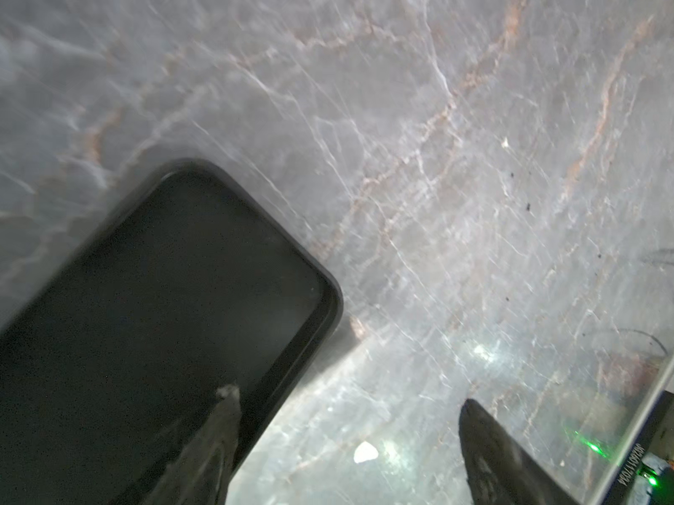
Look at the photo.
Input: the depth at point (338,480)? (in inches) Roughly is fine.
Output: Around 5 in.
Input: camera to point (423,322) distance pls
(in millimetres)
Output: About 137 mm.
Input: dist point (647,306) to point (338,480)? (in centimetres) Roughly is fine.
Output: Best guess: 34 cm.
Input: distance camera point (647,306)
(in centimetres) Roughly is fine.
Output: Its depth is about 27 cm.
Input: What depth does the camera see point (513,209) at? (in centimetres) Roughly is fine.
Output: 16 cm from the camera.
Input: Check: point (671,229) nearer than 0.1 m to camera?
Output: no
